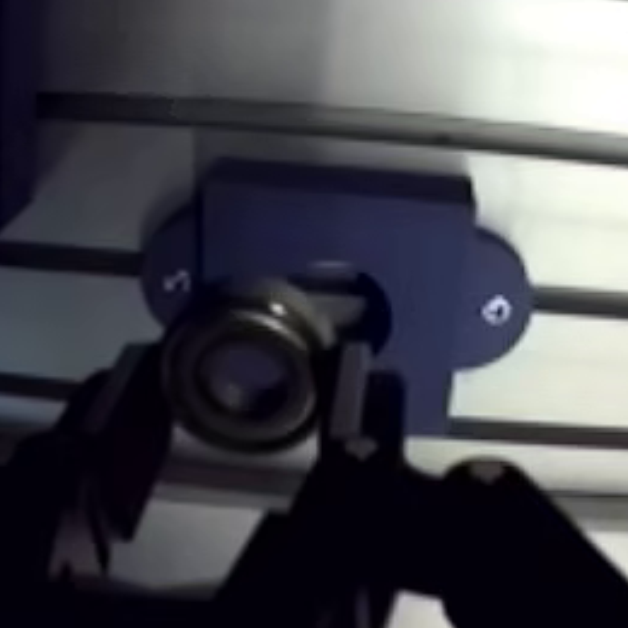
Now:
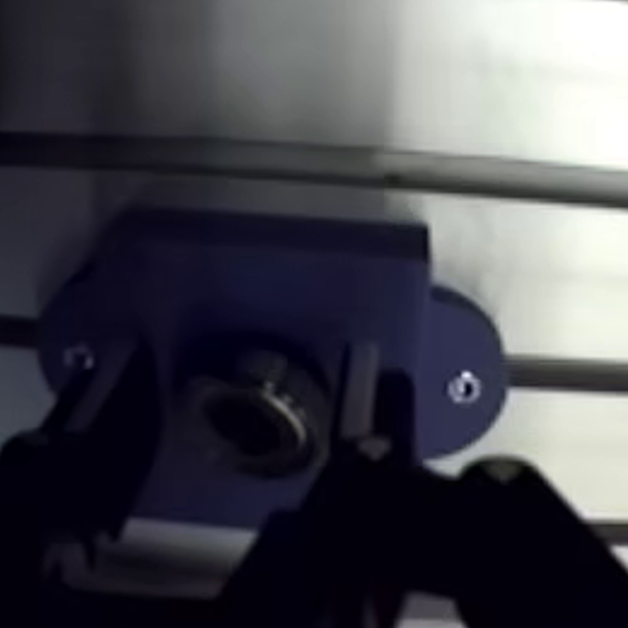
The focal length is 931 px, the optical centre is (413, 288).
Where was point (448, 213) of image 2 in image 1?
[487, 168]
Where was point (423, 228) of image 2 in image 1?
[468, 180]
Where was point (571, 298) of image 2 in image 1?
[585, 239]
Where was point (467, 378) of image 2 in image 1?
[499, 301]
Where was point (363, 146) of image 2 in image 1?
[417, 112]
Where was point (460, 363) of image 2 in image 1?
[494, 290]
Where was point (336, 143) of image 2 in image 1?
[397, 110]
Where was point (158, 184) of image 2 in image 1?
[248, 140]
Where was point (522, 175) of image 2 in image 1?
[546, 138]
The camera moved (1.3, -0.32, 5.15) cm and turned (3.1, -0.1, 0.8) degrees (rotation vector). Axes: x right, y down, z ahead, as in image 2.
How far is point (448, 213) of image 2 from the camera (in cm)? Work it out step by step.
Same point in image 1: (487, 168)
Lens distortion: small
Corrected for the turn = (487, 168) rotated by (-3.1, 0.1, -0.8) degrees = (487, 218)
Shift in x = 487 - 448 = 39 px
Pixels from centre = 487 - 413 = 74 px
Depth = (focal length · move right - pixels from centre · move ahead) / shift = (931 · 1.3 - 74 · 5.15) / 39 = (1210.3 - 381.1) / 39 = 829.2 / 39 = 21.3 cm
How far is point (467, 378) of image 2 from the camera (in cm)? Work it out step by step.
Same point in image 1: (499, 301)
Lens distortion: small
Corrected for the turn = (499, 301) rotated by (-3.1, 0.1, -0.8) degrees = (501, 350)
Shift in x = 501 - 467 = 34 px
Pixels from centre = 501 - 413 = 88 px
Depth = (focal length · move right - pixels from centre · move ahead) / shift = (931 · 1.3 - 88 · 5.15) / 34 = (1210.3 - 453.2) / 34 = 757.1 / 34 = 22.3 cm
